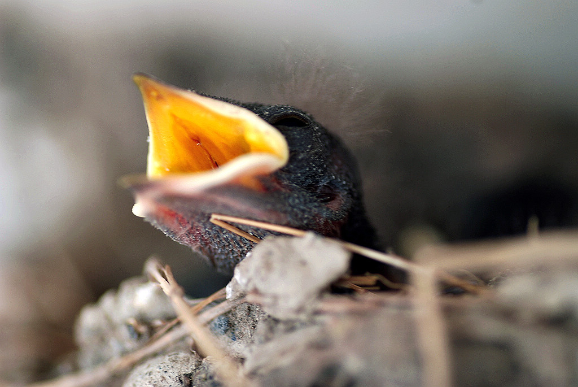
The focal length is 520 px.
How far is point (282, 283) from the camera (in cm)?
4.4
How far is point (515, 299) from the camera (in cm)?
4.2
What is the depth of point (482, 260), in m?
0.043
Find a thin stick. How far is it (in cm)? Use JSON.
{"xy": [346, 246], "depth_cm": 4.9}
